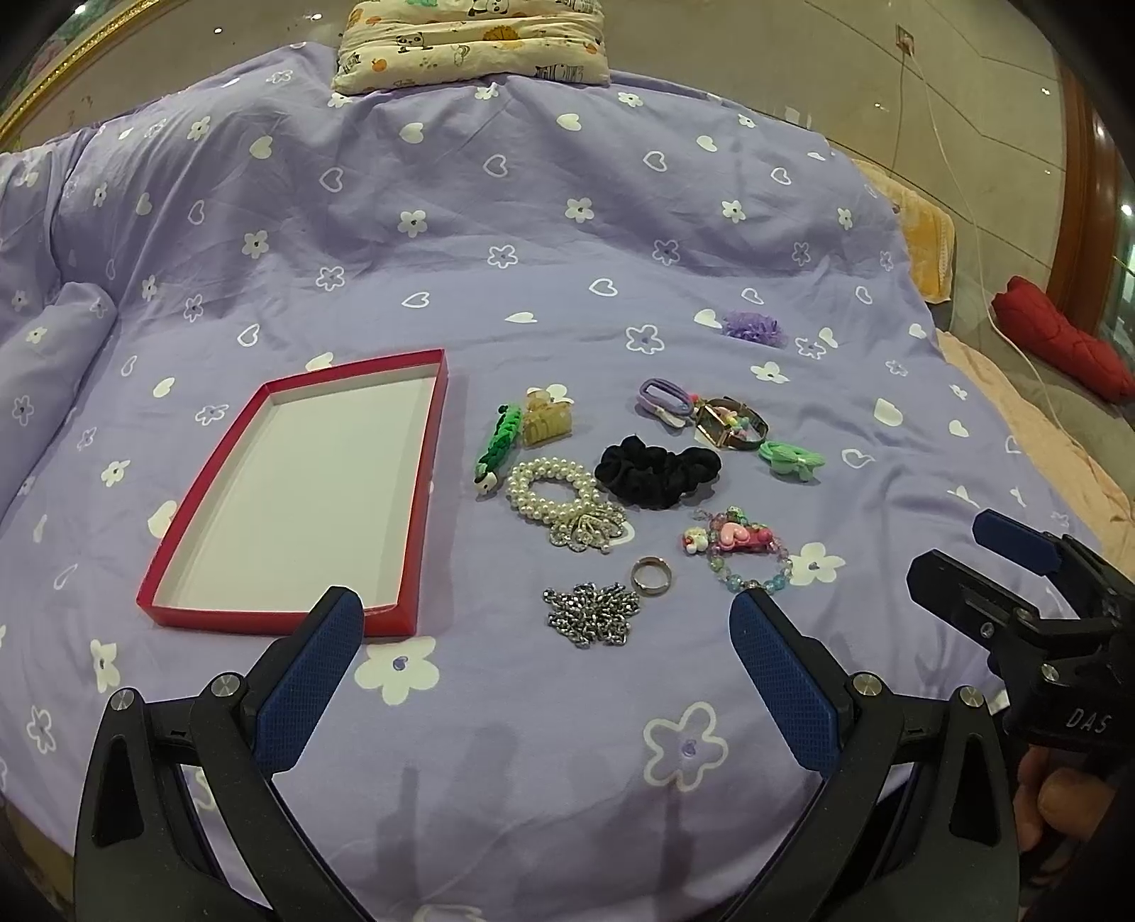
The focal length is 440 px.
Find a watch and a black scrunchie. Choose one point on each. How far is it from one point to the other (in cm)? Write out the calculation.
Watch: at (731, 421), depth ≈ 36.3 cm
Black scrunchie: at (657, 468), depth ≈ 30.8 cm
Offset in the image plane ≈ 9.3 cm
Depth offset = 36.3 - 30.8 = 5.5 cm
Straight-line distance = √(offset in the image plane² + depth offset²) = √(9.3² + 5.5²) = 10.8 cm
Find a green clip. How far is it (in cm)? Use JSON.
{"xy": [499, 443], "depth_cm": 30.6}
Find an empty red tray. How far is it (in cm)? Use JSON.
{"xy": [212, 483], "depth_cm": 30.1}
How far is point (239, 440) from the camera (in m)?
0.348
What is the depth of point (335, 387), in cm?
41.6
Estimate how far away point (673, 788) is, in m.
0.148
